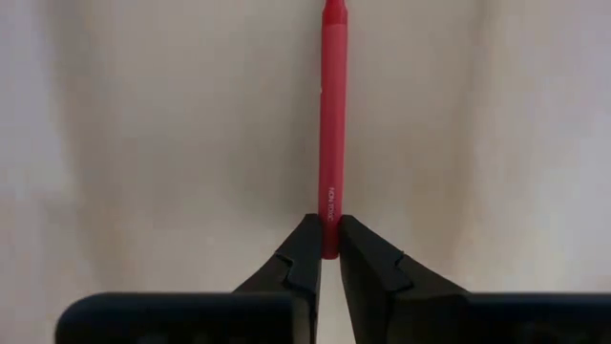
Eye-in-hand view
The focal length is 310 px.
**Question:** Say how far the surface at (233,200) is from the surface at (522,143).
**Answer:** About 10.5 cm, straight-line.

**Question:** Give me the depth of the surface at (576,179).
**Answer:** 11.5 cm from the camera.

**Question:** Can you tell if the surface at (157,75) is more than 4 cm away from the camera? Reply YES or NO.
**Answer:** YES

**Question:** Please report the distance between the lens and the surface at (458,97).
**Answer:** That's 10.4 cm.

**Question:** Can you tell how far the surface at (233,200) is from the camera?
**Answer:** 10.8 cm, roughly.

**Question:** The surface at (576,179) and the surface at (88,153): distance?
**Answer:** About 17.4 cm, straight-line.

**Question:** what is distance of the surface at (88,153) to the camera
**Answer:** Depth: 10.0 cm.

